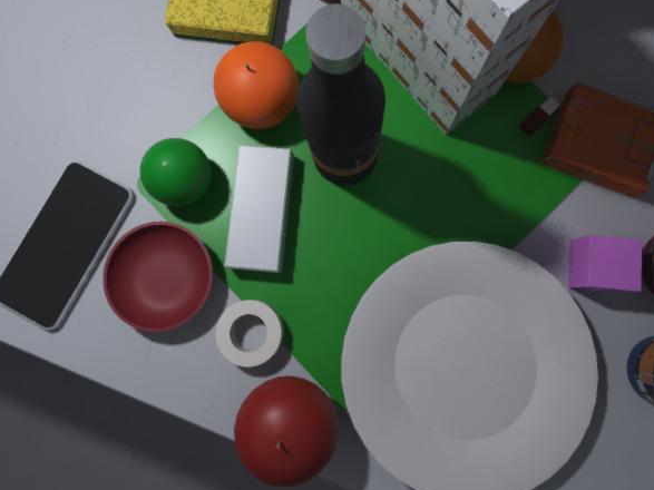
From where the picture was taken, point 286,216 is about 0.487 metres away.
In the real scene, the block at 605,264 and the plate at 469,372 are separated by 0.144 metres, point to point.
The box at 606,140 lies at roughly 0.459 metres from the camera.
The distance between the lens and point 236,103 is 0.447 metres.
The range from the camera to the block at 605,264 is 0.435 metres.
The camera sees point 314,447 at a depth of 0.408 metres.
